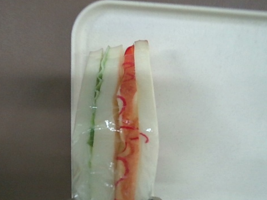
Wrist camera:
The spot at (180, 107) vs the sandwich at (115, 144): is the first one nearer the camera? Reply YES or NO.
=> NO
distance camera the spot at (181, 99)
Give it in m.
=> 0.209m
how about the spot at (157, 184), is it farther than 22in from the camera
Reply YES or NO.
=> NO
